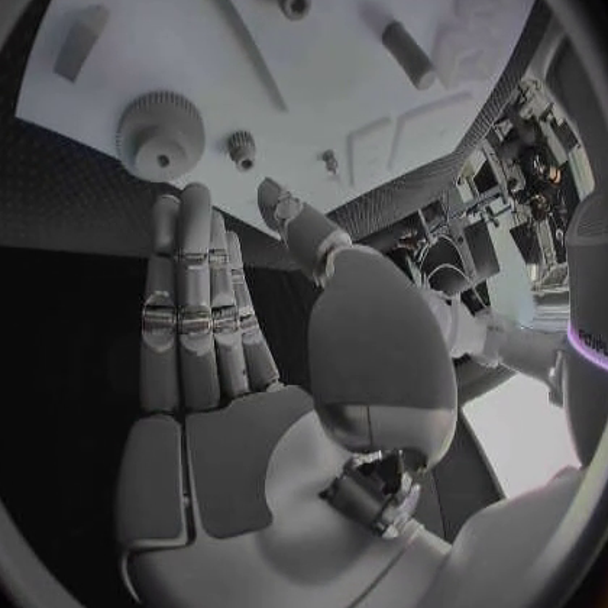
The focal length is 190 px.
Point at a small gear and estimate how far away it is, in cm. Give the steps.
Pixel: (242, 149)
Edge pixels: (235, 134), (251, 167)
Size in pixels = √((251 − 235)² + (167 − 134)²) = 37 px
Physical size ≈ 2.6 cm
Distance = focal length × physical size ÷ size in pixels = 190 × 2.6 ÷ 37 = 13.4 cm
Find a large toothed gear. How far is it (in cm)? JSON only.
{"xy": [161, 139], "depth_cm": 9.2}
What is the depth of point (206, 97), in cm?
9.8
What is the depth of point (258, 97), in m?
0.11
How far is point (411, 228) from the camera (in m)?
1.25
